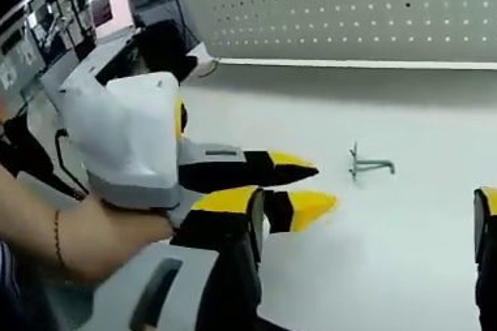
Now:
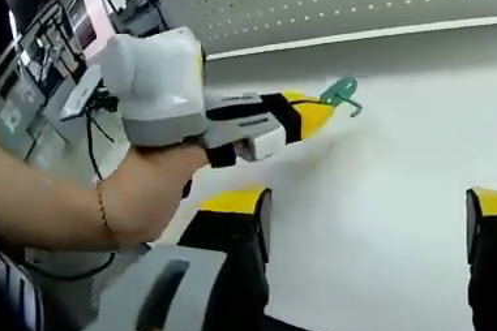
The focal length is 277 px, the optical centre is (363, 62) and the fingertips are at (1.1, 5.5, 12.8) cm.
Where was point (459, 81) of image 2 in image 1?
[466, 119]
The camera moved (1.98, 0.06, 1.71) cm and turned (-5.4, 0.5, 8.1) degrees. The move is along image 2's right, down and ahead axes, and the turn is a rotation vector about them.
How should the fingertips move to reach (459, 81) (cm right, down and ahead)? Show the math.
Match in image 1: (466, 119)
Lens distortion: small
Without the rotation = (466, 119) rotated by (5.4, -0.5, -8.1) degrees = (467, 78)
Shift in x = 467 - 459 = 8 px, too small to triangulate
Depth by eye ≈ 29.2 cm
Right of the camera ≈ 10.6 cm
Down from the camera ≈ 2.1 cm
Offset = (right, down, depth) - fingertips = (10.6, 2.1, 29.2) - (1.1, 5.5, 12.8) = (9.5, -3.4, 16.4) cm
If I closed now, would that point be between the fingertips? no
